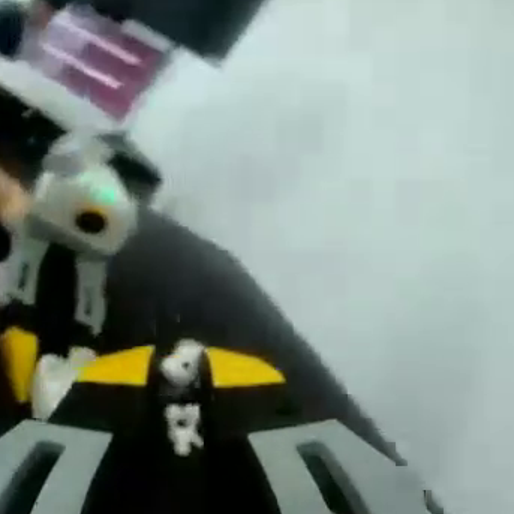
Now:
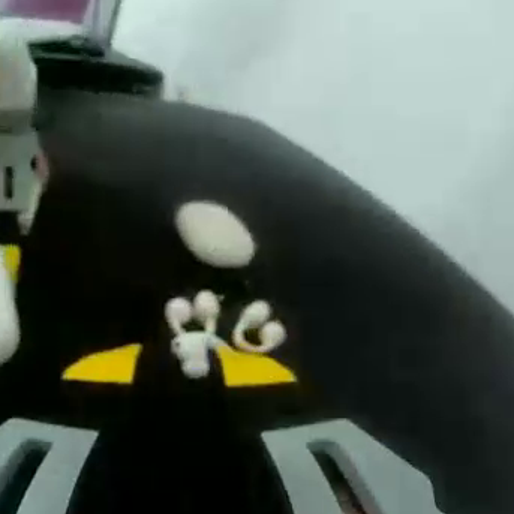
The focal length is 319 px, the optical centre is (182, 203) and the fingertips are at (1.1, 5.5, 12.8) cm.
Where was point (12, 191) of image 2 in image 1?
[91, 309]
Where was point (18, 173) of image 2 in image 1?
[96, 296]
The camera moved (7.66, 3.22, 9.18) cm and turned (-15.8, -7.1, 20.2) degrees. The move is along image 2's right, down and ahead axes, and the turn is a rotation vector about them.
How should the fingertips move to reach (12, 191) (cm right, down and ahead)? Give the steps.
In image 1: (91, 309)
Lens distortion: too large to triangulate
Depth by eye ~ 15.3 cm
Right of the camera ~ -9.0 cm
Down from the camera ~ -0.6 cm
From the fingertips = (right, down, depth) - fingertips = (-9.0, -0.6, 15.3) - (1.1, 5.5, 12.8) = (-10.1, -6.1, 2.5) cm
Between the fingers? no
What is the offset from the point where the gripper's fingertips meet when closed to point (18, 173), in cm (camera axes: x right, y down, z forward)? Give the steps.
In image 1: (96, 296)
Lens distortion: too large to triangulate
Depth by eye ~ 16.1 cm
Right of the camera ~ -9.1 cm
Down from the camera ~ -1.7 cm
From the fingertips = (right, down, depth) - fingertips = (-9.1, -1.7, 16.1) - (1.1, 5.5, 12.8) = (-10.2, -7.2, 3.3) cm
Between the fingers? no
